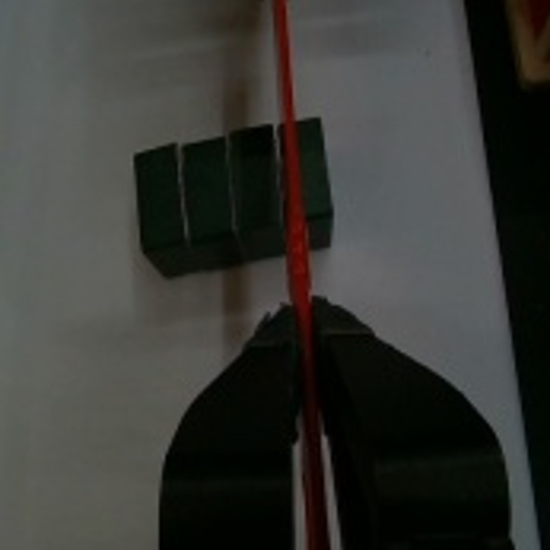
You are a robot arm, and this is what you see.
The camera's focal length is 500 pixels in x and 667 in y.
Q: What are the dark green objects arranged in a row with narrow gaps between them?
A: Rectangular blocks
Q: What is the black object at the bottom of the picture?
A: A gripper
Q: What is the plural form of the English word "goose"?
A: Geese
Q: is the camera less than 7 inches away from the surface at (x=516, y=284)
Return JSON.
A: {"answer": false}
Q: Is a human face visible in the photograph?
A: No, there is no human face visible in the photograph.
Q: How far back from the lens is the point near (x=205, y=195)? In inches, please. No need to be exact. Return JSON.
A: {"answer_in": 9}
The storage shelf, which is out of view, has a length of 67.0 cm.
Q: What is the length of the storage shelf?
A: The length of the storage shelf is 67.0 cm.
